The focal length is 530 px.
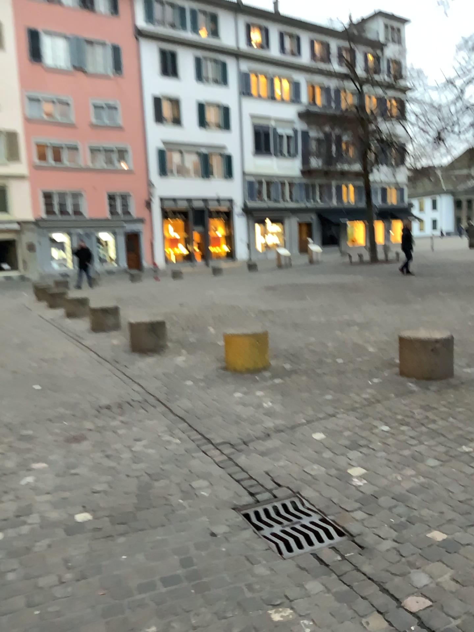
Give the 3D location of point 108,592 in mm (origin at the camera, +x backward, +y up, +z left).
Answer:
(-2074, -1118, 502)

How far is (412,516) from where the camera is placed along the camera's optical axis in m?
2.56

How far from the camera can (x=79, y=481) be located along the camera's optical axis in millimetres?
3070

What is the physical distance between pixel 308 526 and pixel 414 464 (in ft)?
2.93

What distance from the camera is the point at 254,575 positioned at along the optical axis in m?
2.18

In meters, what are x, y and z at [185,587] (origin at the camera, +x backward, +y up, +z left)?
(-2.09, -1.11, 0.20)

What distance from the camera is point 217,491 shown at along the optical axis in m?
2.94

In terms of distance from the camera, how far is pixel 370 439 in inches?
139

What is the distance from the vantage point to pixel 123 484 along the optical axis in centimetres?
303

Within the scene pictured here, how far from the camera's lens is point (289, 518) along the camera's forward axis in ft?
8.66

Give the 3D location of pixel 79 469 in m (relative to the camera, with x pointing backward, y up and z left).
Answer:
(-3.24, -0.98, 0.97)

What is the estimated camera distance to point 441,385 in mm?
4492

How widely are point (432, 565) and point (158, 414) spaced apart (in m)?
2.57

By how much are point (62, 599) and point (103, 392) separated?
291cm

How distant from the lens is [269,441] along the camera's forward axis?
3.61 meters

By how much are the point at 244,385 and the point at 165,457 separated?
5.05 feet
